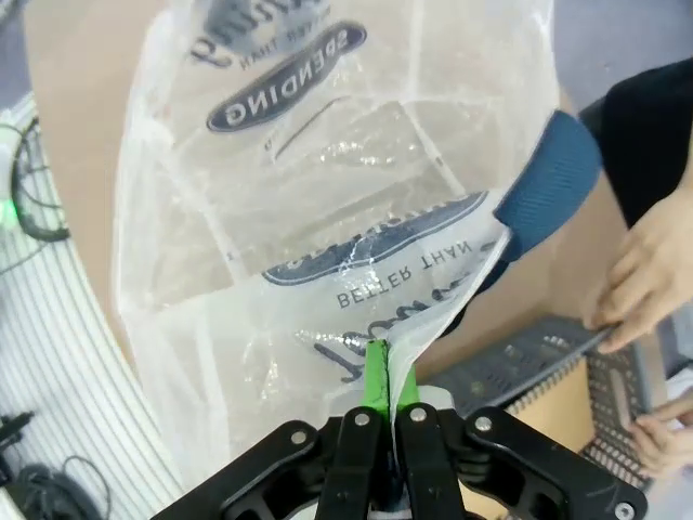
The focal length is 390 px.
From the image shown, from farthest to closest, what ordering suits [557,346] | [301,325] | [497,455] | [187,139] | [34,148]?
[34,148], [187,139], [557,346], [301,325], [497,455]

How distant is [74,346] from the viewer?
53.2cm

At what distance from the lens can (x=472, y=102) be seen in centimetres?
37.9

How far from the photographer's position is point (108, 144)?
378mm

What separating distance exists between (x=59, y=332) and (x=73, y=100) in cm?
38.1

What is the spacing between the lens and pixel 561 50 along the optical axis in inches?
50.44

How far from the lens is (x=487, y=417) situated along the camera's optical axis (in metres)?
0.095

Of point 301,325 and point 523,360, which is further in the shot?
point 523,360

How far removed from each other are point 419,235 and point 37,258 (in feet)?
2.122

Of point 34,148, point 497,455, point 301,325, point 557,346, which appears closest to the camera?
point 497,455

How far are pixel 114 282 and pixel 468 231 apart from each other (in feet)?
1.220

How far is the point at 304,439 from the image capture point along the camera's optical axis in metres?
0.096

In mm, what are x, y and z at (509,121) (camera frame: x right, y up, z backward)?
(176, 158, -381)

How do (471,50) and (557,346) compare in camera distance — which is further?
(471,50)

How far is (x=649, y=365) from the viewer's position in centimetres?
40.0

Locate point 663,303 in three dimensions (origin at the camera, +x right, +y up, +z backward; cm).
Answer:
(24.0, -2.7, -22.8)

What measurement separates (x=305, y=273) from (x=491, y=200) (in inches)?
4.37

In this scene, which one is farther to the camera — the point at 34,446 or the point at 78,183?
the point at 34,446

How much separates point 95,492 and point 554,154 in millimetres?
835

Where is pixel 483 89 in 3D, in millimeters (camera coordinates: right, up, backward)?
(149, 195, -381)

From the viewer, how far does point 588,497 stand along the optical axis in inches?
2.42

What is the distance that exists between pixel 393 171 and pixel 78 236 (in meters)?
0.361

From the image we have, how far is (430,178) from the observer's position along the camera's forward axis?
1.208ft
